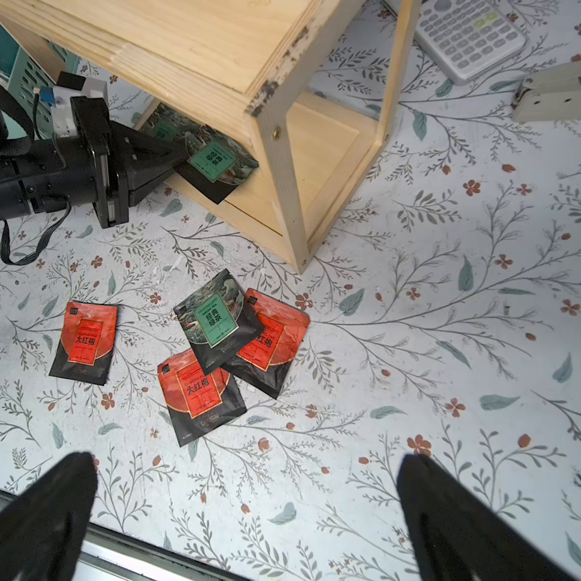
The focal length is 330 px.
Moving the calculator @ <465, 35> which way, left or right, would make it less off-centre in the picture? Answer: left
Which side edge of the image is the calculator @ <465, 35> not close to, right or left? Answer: left
